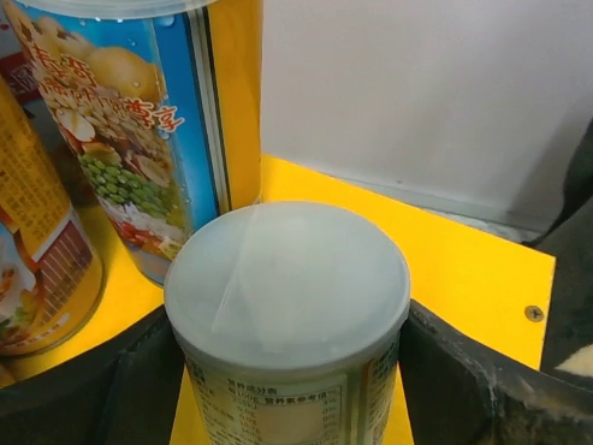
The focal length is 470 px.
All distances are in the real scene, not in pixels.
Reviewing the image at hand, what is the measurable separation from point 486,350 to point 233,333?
5.6cm

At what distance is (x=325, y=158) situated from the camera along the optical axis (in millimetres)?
684

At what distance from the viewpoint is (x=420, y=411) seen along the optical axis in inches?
4.51

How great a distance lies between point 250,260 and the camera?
0.421ft

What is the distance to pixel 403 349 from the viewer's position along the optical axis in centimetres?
13.3

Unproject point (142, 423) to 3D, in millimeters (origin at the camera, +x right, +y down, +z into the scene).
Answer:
(-33, 43, 99)

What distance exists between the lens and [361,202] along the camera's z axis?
0.787 feet

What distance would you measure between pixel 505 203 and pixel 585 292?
0.328 meters

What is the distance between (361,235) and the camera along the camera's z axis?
13.4 cm

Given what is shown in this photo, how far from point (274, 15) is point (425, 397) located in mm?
493

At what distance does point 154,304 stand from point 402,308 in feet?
0.419

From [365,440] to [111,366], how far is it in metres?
0.079

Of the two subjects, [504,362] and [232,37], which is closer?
[504,362]

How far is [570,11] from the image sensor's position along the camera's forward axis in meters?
0.452

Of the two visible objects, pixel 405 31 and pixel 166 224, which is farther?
pixel 405 31

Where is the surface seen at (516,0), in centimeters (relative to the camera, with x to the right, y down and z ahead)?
(20.8, -21.0, 45.5)

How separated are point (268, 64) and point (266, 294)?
1.656ft

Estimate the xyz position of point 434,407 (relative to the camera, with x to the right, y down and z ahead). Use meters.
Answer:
(0.031, 0.042, 0.103)

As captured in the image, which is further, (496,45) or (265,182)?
(496,45)

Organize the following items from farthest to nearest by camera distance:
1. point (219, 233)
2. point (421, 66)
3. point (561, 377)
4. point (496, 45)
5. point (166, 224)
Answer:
point (421, 66), point (496, 45), point (561, 377), point (166, 224), point (219, 233)

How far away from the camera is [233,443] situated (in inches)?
4.92

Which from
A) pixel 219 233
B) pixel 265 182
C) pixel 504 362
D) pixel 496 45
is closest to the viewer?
pixel 504 362

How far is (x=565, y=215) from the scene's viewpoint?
51.2 cm
